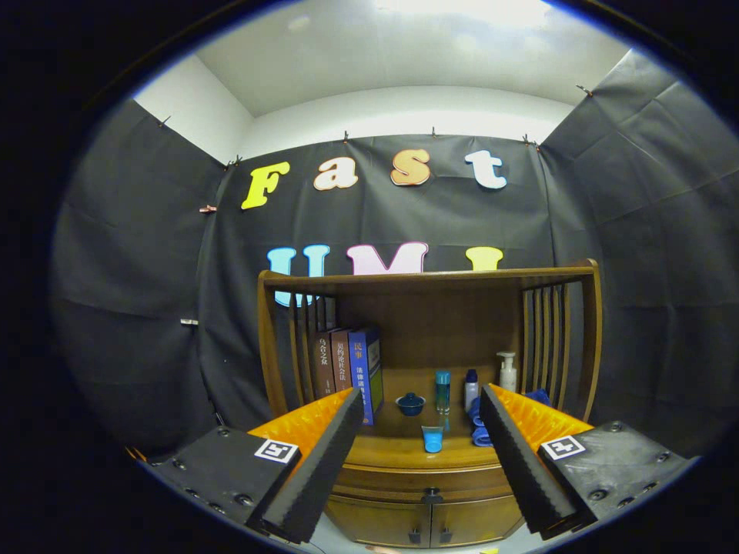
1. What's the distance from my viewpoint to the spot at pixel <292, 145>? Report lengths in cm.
The distance from the camera to the spot at pixel <292, 145> is 136.0 centimeters.
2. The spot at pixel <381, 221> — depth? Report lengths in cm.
The distance between the lens and the spot at pixel <381, 221> is 109.7 centimeters.
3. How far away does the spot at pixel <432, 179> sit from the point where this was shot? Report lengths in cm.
From where the picture was taken, the spot at pixel <432, 179> is about 110.4 centimeters away.
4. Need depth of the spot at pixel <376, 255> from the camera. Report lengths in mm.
Looking through the camera, the spot at pixel <376, 255> is about 1070 millimeters away.
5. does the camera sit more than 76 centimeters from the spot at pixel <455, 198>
Yes
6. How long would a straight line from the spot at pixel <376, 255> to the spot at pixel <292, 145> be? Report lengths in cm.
The spot at pixel <376, 255> and the spot at pixel <292, 145> are 106.6 centimeters apart.
